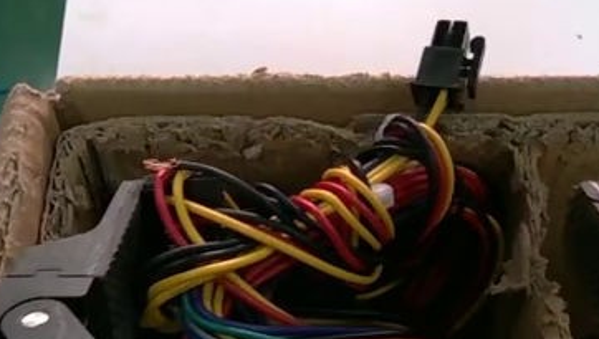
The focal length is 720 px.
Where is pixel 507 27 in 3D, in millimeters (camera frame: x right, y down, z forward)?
(172, -118, 596)

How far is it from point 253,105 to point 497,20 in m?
0.476

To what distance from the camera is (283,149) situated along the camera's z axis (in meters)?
0.176

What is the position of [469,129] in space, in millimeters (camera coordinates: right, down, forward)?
(42, -10, 176)

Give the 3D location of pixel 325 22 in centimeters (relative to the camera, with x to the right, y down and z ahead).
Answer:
(2.1, -12.0, 58.9)

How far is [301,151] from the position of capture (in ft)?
0.581

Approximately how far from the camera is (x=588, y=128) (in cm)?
18.1

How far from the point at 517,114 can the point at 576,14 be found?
0.483 meters

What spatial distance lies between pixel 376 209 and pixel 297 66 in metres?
0.410

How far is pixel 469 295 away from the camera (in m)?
0.171

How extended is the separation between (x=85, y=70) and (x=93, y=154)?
15.74 inches

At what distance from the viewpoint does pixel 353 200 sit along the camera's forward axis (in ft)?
0.515

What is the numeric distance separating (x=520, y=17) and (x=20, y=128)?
52.8cm

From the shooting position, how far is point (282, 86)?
16.9cm

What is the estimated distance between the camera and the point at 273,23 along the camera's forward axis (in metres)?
0.584

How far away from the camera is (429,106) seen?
0.565 feet

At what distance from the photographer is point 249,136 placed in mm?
173
